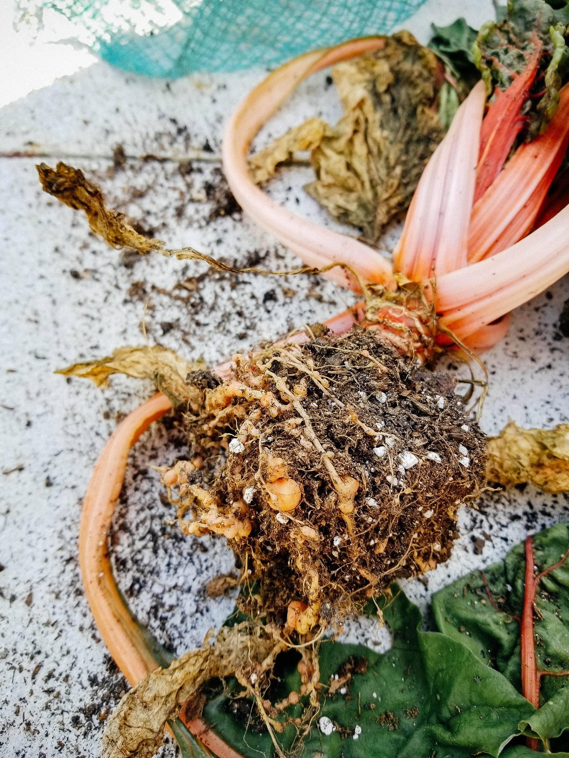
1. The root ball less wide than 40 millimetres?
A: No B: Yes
A
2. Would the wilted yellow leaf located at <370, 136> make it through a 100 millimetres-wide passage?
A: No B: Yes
B
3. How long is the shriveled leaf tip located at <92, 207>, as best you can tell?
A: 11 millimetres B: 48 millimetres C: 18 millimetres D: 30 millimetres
B
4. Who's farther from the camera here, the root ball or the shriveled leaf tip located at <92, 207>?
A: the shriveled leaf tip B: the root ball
A
